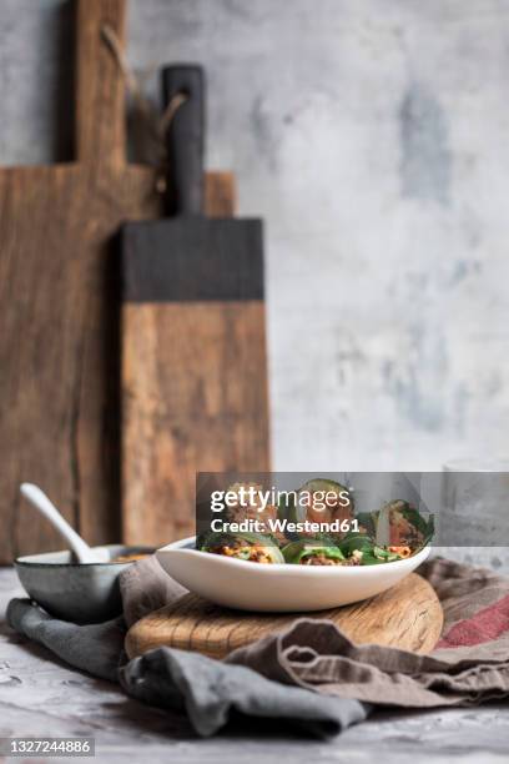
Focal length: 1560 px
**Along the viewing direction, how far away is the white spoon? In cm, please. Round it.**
Roughly 129 centimeters from the viewpoint.

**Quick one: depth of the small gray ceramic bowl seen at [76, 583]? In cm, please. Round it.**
Close to 119 centimeters.

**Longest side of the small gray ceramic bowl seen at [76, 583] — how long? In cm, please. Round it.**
10 centimeters.

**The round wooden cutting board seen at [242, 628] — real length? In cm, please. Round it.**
Maybe 22 centimeters.

